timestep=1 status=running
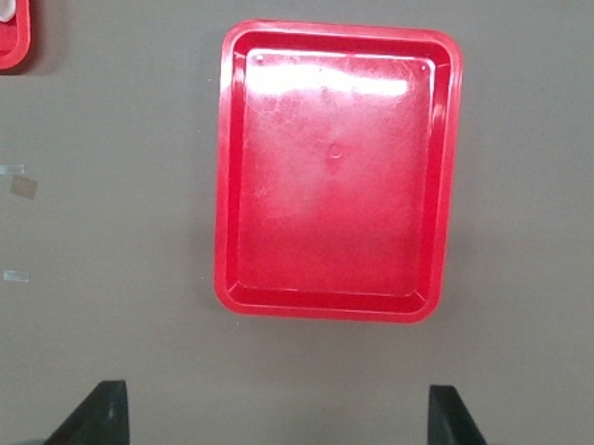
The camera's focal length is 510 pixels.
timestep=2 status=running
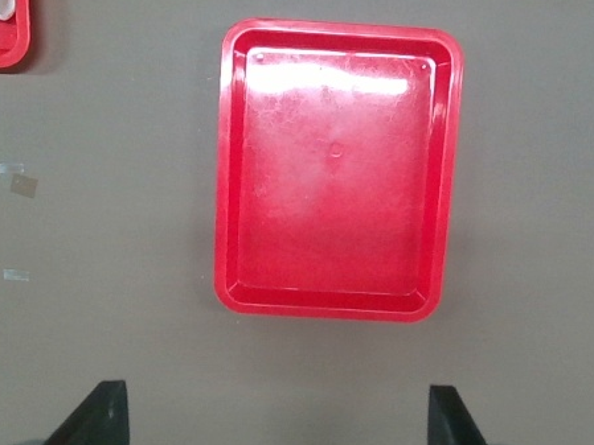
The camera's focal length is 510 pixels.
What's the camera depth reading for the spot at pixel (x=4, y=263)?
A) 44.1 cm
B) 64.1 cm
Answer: B
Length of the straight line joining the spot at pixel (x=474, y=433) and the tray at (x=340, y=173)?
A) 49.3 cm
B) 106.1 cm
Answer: A
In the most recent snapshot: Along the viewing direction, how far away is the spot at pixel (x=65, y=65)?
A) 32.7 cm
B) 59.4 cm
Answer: B
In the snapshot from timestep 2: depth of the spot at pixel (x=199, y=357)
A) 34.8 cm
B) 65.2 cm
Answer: B
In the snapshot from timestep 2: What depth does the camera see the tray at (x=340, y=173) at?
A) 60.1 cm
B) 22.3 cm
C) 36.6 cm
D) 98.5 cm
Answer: A
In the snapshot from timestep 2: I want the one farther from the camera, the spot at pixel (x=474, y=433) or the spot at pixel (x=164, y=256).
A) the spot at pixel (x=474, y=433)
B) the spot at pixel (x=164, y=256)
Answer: B
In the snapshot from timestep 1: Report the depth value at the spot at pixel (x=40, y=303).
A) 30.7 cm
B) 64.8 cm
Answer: B
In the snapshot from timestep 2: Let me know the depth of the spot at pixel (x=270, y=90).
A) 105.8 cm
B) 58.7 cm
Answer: B
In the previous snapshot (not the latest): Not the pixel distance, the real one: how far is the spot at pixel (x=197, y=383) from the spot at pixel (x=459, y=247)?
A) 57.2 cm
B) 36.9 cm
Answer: B
